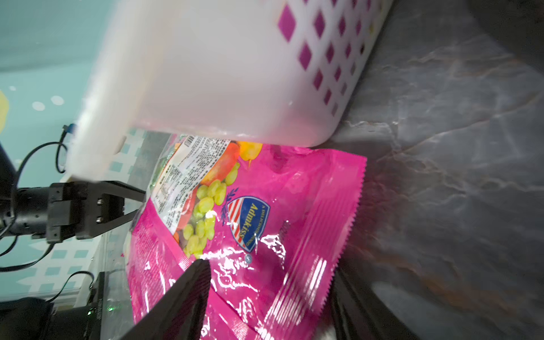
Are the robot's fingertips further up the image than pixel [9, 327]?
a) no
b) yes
b
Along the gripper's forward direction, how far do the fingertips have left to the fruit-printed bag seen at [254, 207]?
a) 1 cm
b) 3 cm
b
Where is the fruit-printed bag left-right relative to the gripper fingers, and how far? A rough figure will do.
left 1 cm
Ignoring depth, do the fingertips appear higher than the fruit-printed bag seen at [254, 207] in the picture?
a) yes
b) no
b
